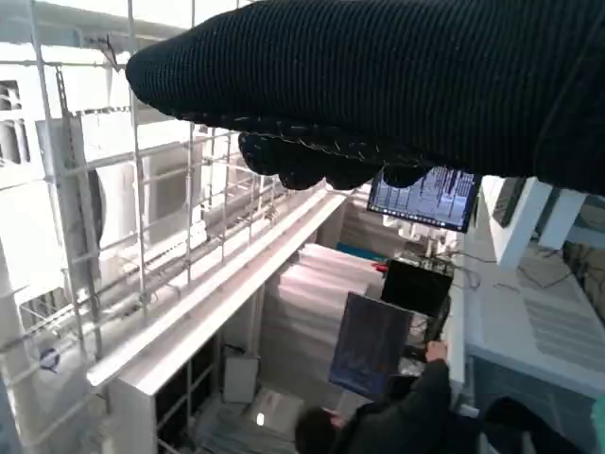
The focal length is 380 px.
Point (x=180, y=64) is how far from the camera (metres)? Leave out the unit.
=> 0.074
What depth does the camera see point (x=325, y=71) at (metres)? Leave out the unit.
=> 0.063
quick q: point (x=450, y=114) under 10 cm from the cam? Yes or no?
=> Yes
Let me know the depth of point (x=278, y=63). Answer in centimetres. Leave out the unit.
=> 6.6
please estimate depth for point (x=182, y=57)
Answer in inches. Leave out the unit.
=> 2.9
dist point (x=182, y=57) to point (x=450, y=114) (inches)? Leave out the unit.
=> 2.0
